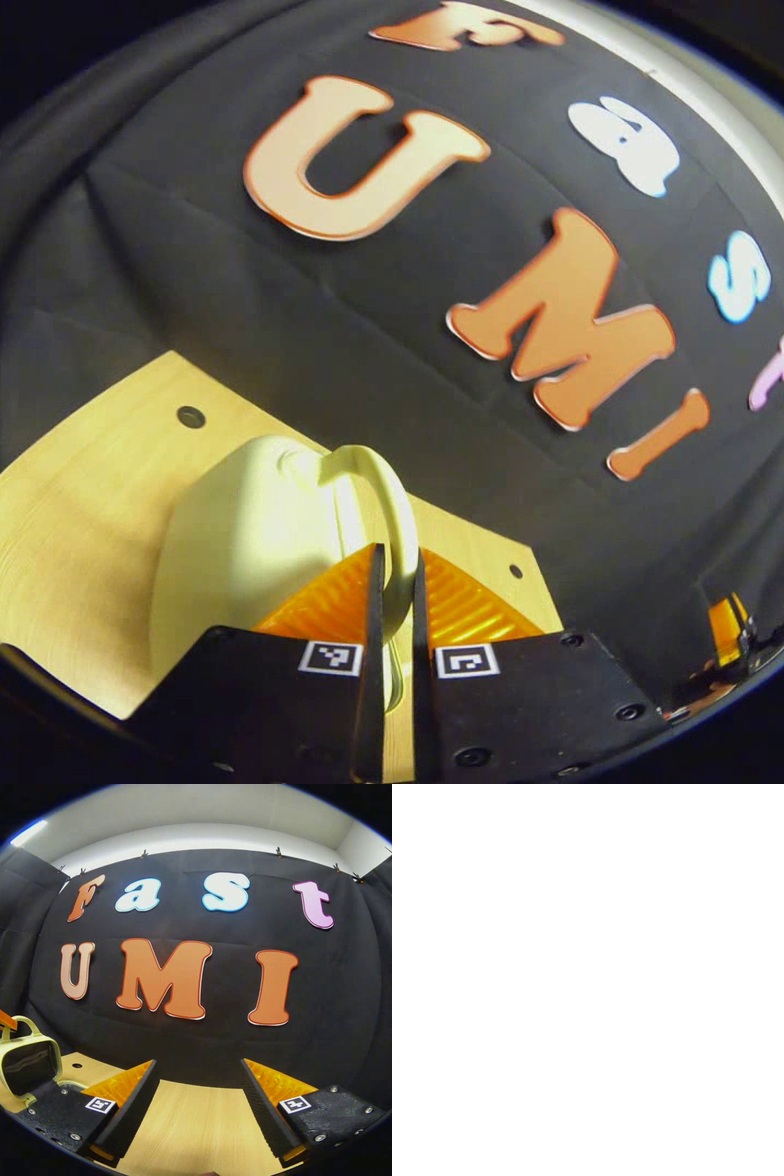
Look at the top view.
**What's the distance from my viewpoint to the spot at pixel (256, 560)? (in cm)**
13.7 cm.

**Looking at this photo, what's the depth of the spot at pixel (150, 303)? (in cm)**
Estimated at 55.1 cm.

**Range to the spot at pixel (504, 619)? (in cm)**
Close to 7.2 cm.

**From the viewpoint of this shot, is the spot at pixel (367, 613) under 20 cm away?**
yes

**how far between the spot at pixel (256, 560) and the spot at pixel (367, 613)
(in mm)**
I'd say 82 mm.

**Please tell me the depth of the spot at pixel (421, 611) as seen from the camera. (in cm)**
Approximately 8.1 cm.

